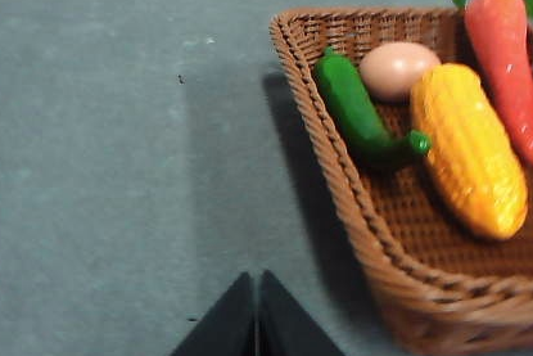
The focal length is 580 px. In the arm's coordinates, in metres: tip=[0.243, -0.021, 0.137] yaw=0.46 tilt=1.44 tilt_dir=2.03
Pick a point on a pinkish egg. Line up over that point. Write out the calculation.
Pinkish egg: pixel (400, 71)
Spot straight below the gripper: below the image
Offset right in the image ≈ 0.099 m
Offset up in the image ≈ 0.285 m
Image right, in the arm's axes = (cos(yaw), sin(yaw)) = (cos(0.46), sin(0.46)) = (0.896, 0.444)
Image up, in the arm's axes = (-sin(yaw), cos(yaw)) = (-0.444, 0.896)
Move = offset right × image right + offset up × image up = 0.099 × (0.896, 0.444) + 0.285 × (-0.444, 0.896) = (-0.038, 0.299) m
New position = tip + move = (0.243, -0.021) + (-0.038, 0.299) = (0.205, 0.278) m
Length of the move = √((-0.038)² + 0.299²) = 0.301 m
Lined up before moving (within 0.02 m)? 0.301 ≥ 0.02, so no
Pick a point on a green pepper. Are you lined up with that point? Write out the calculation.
Green pepper: pixel (358, 109)
Spot straight below the gripper: below the image
Offset right in the image ≈ 0.064 m
Offset up in the image ≈ 0.238 m
Image right, in the arm's axes = (cos(yaw), sin(yaw)) = (cos(0.46), sin(0.46)) = (0.896, 0.444)
Image up, in the arm's axes = (-sin(yaw), cos(yaw)) = (-0.444, 0.896)
Move = offset right × image right + offset up × image up = 0.064 × (0.896, 0.444) + 0.238 × (-0.444, 0.896) = (-0.048, 0.242) m
New position = tip + move = (0.243, -0.021) + (-0.048, 0.242) = (0.195, 0.221) m
Length of the move = √((-0.048)² + 0.242²) = 0.247 m
Lined up (within 0.02 m)? 0.247 ≥ 0.02, so no
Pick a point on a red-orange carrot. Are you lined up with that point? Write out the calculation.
Red-orange carrot: pixel (509, 68)
Spot straight below the gripper: below the image
Offset right in the image ≈ 0.168 m
Offset up in the image ≈ 0.274 m
Image right, in the arm's axes = (cos(yaw), sin(yaw)) = (cos(0.46), sin(0.46)) = (0.896, 0.444)
Image up, in the arm's axes = (-sin(yaw), cos(yaw)) = (-0.444, 0.896)
Move = offset right × image right + offset up × image up = 0.168 × (0.896, 0.444) + 0.274 × (-0.444, 0.896) = (0.029, 0.320) m
New position = tip + move = (0.243, -0.021) + (0.029, 0.320) = (0.272, 0.299) m
Length of the move = √(0.029² + 0.320²) = 0.321 m
Lined up (within 0.02 m)? 0.321 ≥ 0.02, so no
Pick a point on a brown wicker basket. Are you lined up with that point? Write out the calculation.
Brown wicker basket: pixel (376, 237)
Spot straight below the gripper: below the image
Offset right in the image ≈ 0.047 m
Offset up in the image ≈ 0.087 m
Image right, in the arm's axes = (cos(yaw), sin(yaw)) = (cos(0.46), sin(0.46)) = (0.896, 0.444)
Image up, in the arm's axes = (-sin(yaw), cos(yaw)) = (-0.444, 0.896)
Move = offset right × image right + offset up × image up = 0.047 × (0.896, 0.444) + 0.087 × (-0.444, 0.896) = (0.003, 0.099) m
New position = tip + move = (0.243, -0.021) + (0.003, 0.099) = (0.246, 0.078) m
Length of the move = √(0.003² + 0.099²) = 0.099 m
Lined up (within 0.02 m)? 0.099 ≥ 0.02, so no
